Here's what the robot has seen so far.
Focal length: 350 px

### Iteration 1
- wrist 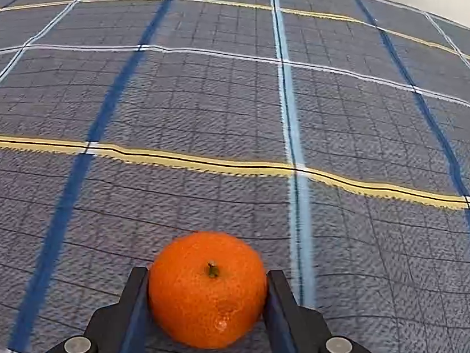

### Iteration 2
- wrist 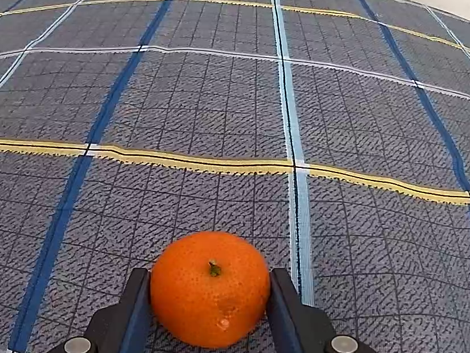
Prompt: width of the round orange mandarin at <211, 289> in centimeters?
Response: 3.6 centimeters

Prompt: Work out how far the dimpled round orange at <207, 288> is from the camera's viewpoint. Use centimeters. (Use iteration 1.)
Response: 9.7 centimeters

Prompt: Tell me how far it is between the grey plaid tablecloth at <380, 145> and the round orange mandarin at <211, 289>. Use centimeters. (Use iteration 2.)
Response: 13.4 centimeters

